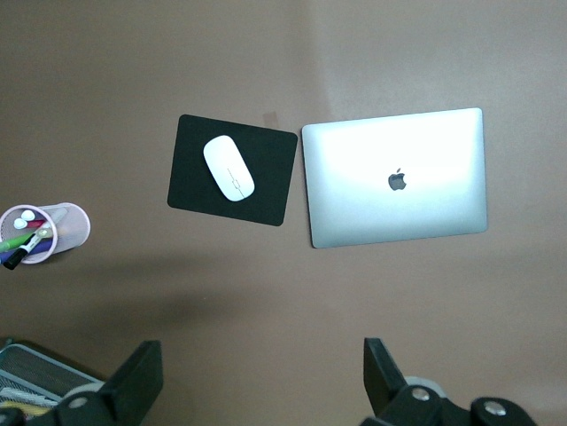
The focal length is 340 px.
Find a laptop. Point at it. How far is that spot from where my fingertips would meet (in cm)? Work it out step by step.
Where the fingertips would meet: at (264, 346), depth ≈ 16.4 cm
Laptop: at (399, 177), depth ≈ 58.2 cm
Ahead = object depth − fingertip depth = 58.2 − 16.4 = 41.8 cm
Right of the fingertips ≈ 20.2 cm
Down from the fingertips ≈ -12.8 cm
Total distance = √(ahead² + right² + down²) = √(41.8² + 20.2² + (-12.8)²) = 48.2 cm
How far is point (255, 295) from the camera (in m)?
0.618
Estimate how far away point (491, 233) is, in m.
0.596
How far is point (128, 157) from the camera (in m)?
0.598
